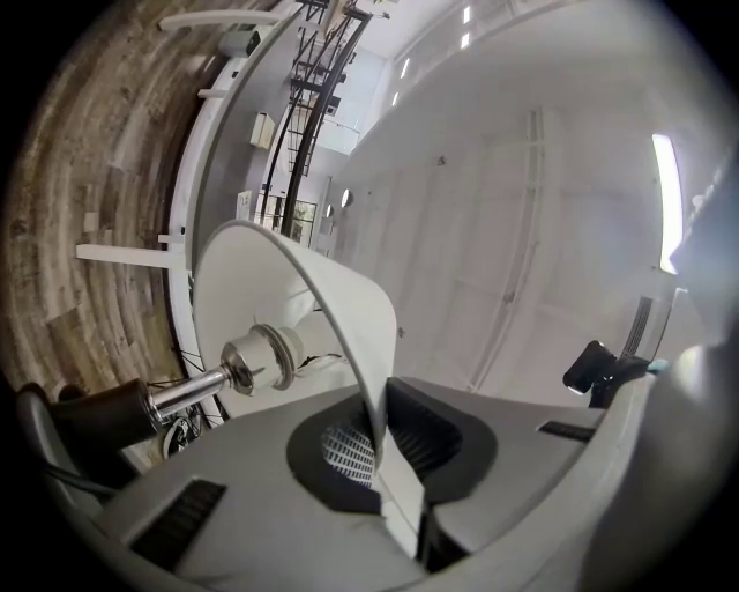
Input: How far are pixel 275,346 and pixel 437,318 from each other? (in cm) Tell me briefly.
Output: About 286 cm.
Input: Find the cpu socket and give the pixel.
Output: No cpu socket in view, so I can't say.
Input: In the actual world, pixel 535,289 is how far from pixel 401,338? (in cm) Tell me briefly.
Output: Just about 243 cm.
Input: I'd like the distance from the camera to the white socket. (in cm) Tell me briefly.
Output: Around 12 cm.
